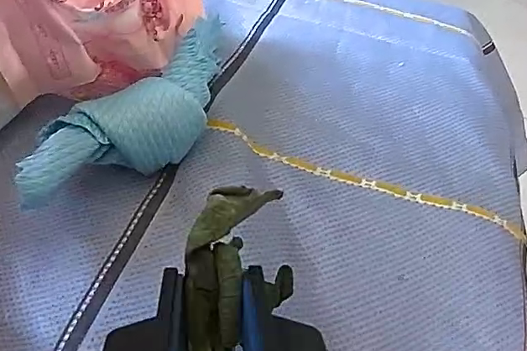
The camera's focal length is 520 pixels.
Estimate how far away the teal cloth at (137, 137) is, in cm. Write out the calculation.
True size ≈ 3.8 cm
Edges: (109, 95), (160, 171)
Apparent size = sqrt((160 - 109)^2 + (171 - 95)^2) = 92 px
Distance = focal length * true size / apparent size = 520 * 3.8 / 92 = 21.5 cm
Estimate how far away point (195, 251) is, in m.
0.122
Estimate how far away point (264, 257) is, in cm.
19.3
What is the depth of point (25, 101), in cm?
23.9
